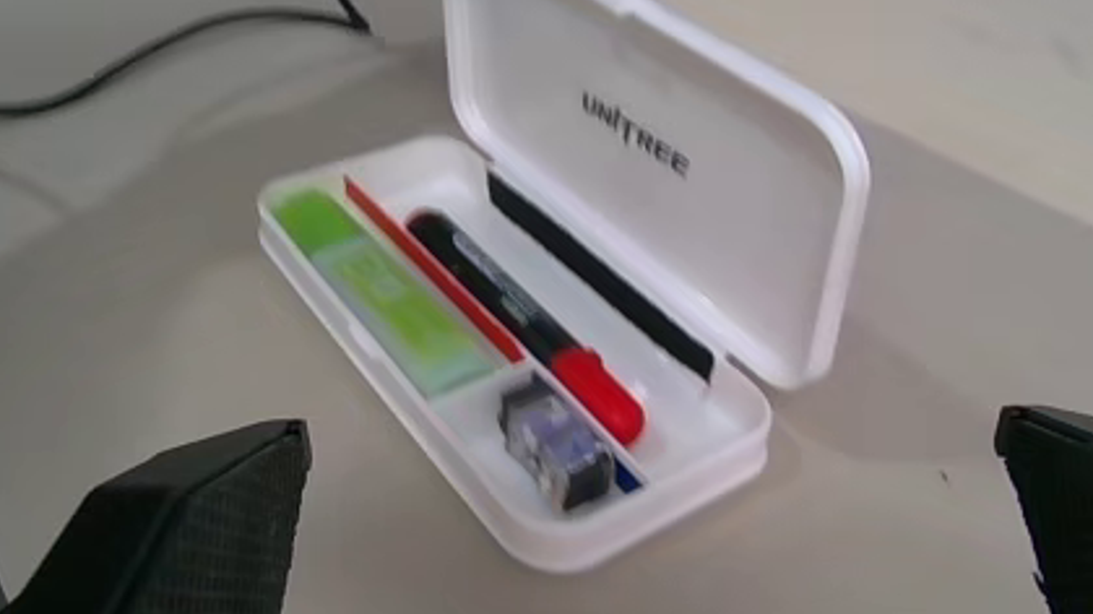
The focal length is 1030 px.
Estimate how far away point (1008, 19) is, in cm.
56.9
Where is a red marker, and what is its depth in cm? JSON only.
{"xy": [573, 362], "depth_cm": 30.2}
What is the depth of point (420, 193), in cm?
39.8
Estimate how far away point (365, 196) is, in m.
0.37
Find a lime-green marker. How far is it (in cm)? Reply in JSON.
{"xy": [417, 329], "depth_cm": 31.8}
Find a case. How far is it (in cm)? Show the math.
Position in the image: (688, 162)
Edges: (429, 454), (709, 37)
Size in the image = sqrt((709 - 429)^2 + (454 - 37)^2) = 502 px
Physical size: about 13.9 cm
Distance from the camera = focal length * physical size / size in the image = 1030 * 13.9 / 502 = 28.5 cm
